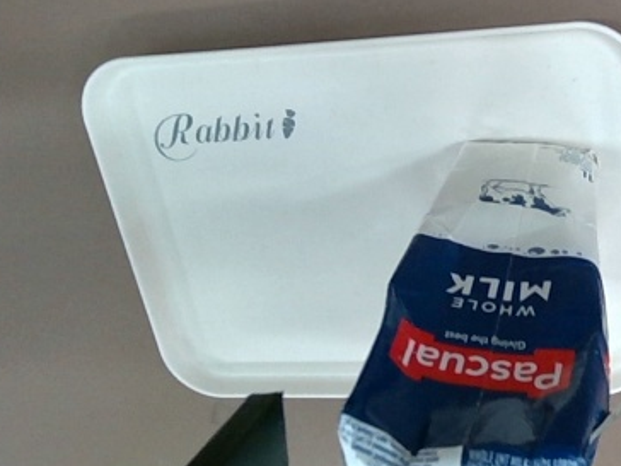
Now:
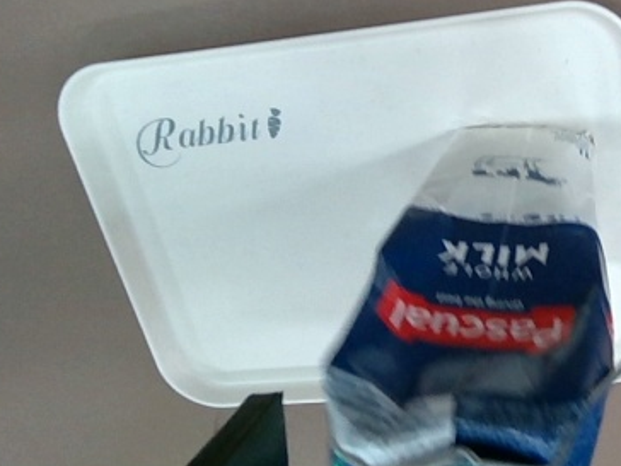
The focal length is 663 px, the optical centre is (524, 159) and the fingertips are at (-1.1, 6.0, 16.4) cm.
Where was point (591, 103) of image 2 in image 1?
[596, 122]
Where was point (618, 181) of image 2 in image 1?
[619, 200]
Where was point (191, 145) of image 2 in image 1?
[207, 141]
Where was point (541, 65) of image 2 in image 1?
[550, 83]
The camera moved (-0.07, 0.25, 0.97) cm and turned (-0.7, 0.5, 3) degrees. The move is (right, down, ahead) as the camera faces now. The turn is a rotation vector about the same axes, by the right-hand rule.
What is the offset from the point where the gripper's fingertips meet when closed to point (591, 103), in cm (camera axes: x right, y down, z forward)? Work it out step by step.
Match in image 1: (596, 122)
Lens distortion: small
Corrected for the turn = (596, 122) rotated by (0.7, -0.5, -3) degrees = (588, 110)
Parallax in y = 110 − 103 = 7 px, too small to triangulate
Estimated depth ≈ 32.4 cm
Right of the camera = (x − centre x) × depth / focal length = (591 − 524) × 32.4 / 663 = 3.3 cm
Down from the camera = (y − centre y) × depth / focal length = (103 − 159) × 32.4 / 663 = -2.7 cm
From the fingertips = (right, down, depth) − fingertips = (3.3, -2.7, 32.4) − (-1.1, 6.0, 16.4) = (4.4, -8.7, 16.0) cm
Between the fingers? no
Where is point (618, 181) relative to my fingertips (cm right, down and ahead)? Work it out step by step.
Match in image 1: (619, 200)
Lens distortion: small
Corrected for the turn = (619, 200) rotated by (0.7, -0.5, -3) degrees = (615, 187)
Parallax in y = 187 − 181 = 6 px, too small to triangulate
Estimated depth ≈ 33.9 cm
Right of the camera = (x − centre x) × depth / focal length = (618 − 524) × 33.9 / 663 = 4.8 cm
Down from the camera = (y − centre y) × depth / focal length = (181 − 159) × 33.9 / 663 = 1.1 cm
From the fingertips = (right, down, depth) − fingertips = (4.8, 1.1, 33.9) − (-1.1, 6.0, 16.4) = (5.9, -4.9, 17.5) cm
Between the fingers? no
